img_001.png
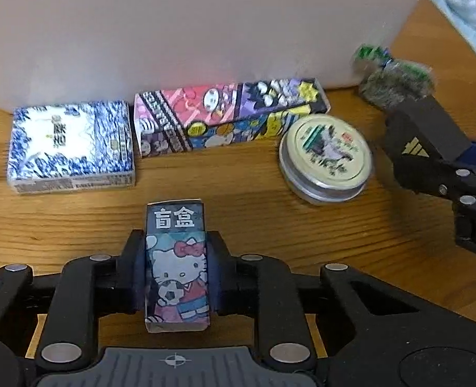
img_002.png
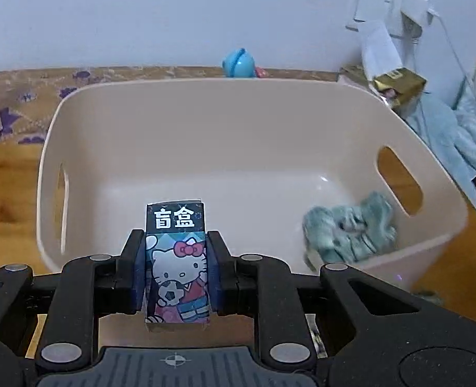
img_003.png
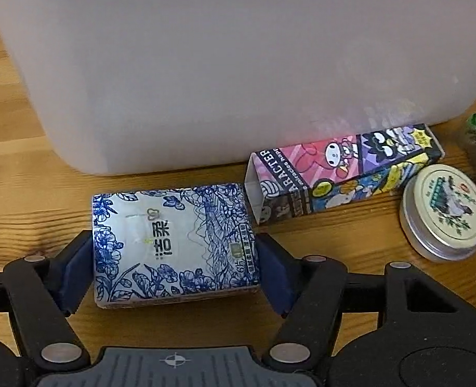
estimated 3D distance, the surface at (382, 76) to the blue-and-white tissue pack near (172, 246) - 111 mm
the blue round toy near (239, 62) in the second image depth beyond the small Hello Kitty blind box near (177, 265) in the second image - 378 mm
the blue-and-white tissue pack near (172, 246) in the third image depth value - 139 mm
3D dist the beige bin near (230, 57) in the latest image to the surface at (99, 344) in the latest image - 126 mm
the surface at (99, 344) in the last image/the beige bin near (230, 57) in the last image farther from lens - the surface at (99, 344) in the last image
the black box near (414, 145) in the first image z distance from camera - 195 mm
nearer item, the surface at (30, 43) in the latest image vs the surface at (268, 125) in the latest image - the surface at (30, 43) in the latest image
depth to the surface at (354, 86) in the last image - 154 mm
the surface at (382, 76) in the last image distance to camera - 153 mm
